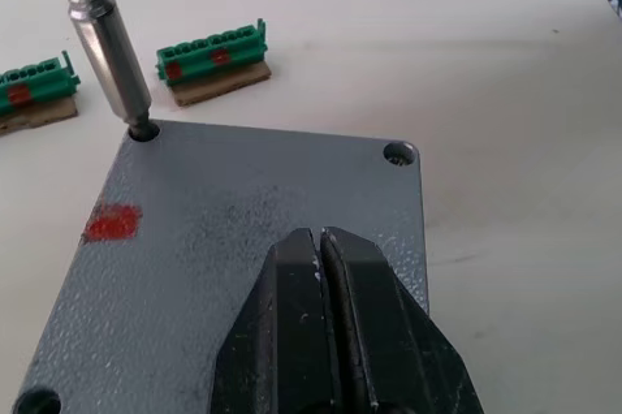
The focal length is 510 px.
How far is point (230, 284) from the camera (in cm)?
9.9
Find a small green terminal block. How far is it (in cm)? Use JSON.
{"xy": [234, 48], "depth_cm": 20.9}
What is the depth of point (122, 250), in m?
0.10
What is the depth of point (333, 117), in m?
0.20
